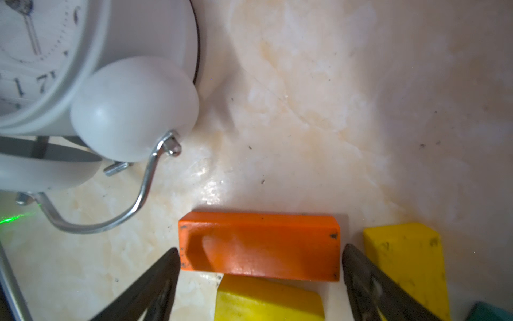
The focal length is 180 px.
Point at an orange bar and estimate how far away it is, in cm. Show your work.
Position in the image: (266, 245)
Endpoints: (179, 243), (340, 249)
Span in the image = √((340 - 179)² + (249 - 243)²) = 161 px
True span ≈ 8.9 cm
Distance from the camera = focal length × true span / span in the image = 180 × 8.9 / 161 = 10.0 cm
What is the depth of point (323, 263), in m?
0.095
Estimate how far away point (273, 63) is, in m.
0.105
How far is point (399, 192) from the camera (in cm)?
9.9
